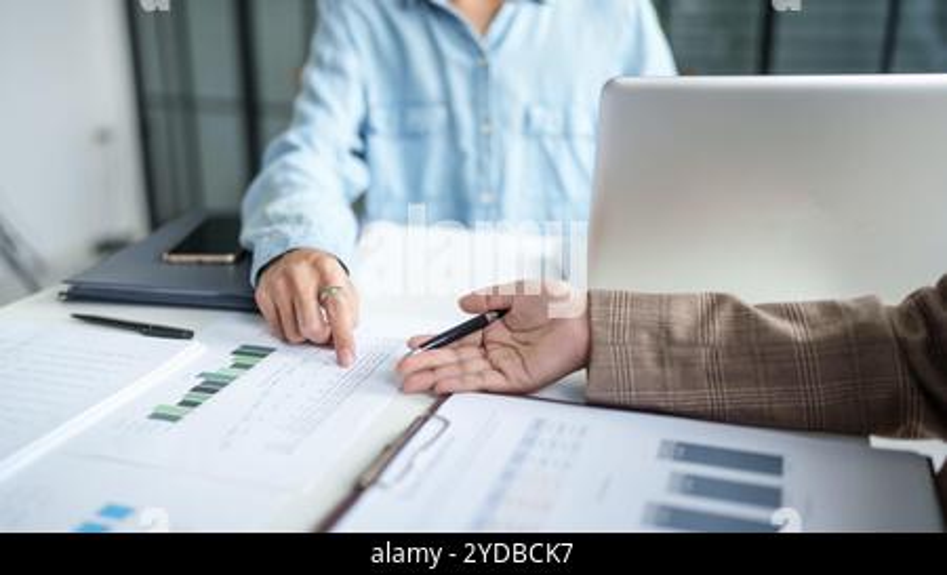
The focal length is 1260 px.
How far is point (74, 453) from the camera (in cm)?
107.6
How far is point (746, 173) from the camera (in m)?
1.253
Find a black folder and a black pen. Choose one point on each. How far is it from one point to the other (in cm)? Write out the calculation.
Black folder: pixel (165, 276), depth ≈ 145.4 cm
Black pen: pixel (137, 327), depth ≈ 132.5 cm
Difference across the image ≈ 5.4 cm
Depth difference = 145.4 - 132.5 = 12.9 cm
Straight-line distance = sqrt(difference across the image^2 + depth difference^2) = sqrt(5.4^2 + 12.9^2) = 14.0 cm
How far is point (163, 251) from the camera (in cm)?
154.1
